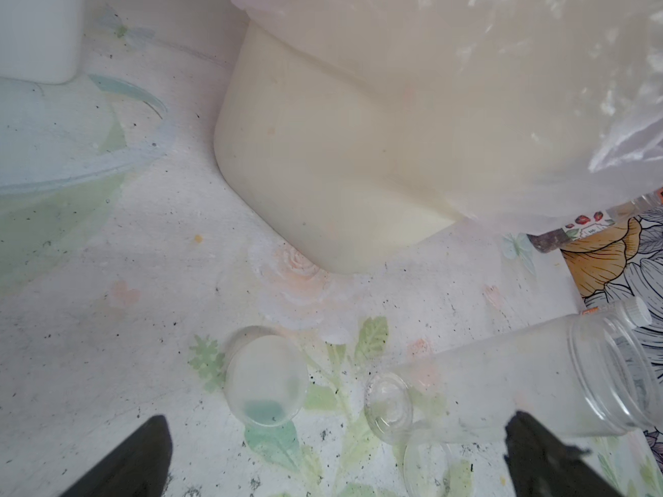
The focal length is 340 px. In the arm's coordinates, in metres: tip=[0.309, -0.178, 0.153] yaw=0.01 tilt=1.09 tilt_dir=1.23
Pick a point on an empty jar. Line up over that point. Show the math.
Empty jar: at (526, 374)
Spot straight below the gripper: (205, 444)
Gap right in the image: about 0.125 m
Gap up in the image: about 0.030 m
Image right, in the arm's axes = (cos(yaw), sin(yaw)) = (cos(0.01), sin(0.01)) = (1.000, 0.010)
Image up, in the arm's axes = (-sin(yaw), cos(yaw)) = (-0.010, 1.000)
Move = gap right * image right + gap up * image up = 0.125 * (1.000, 0.010) + 0.030 * (-0.010, 1.000) = (0.125, 0.031) m
Goal = tip + move = (0.309, -0.178) + (0.125, 0.031) = (0.434, -0.147) m
Length of the move = sqrt(0.125^2 + 0.031^2) = 0.129 m
Lined up already (within 0.02 m)? 0.129 >= 0.02, so no
